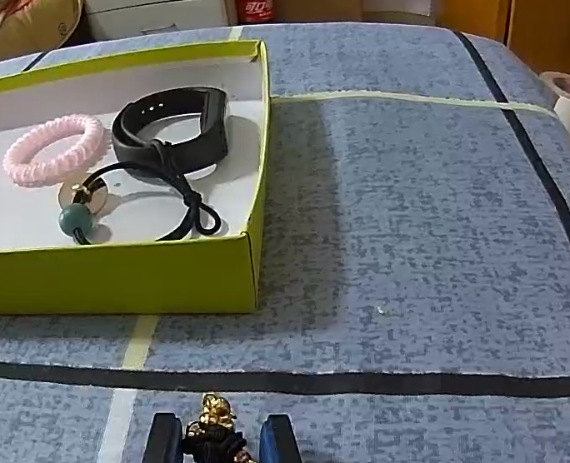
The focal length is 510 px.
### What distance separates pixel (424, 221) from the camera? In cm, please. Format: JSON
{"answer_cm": 18.4}

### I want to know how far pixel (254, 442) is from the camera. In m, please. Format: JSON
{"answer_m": 0.124}

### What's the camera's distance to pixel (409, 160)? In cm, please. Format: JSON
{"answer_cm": 21.5}

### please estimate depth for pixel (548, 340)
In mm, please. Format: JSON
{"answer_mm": 142}

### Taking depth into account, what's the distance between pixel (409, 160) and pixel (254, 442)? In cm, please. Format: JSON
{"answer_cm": 13.8}

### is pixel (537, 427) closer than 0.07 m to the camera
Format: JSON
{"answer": false}

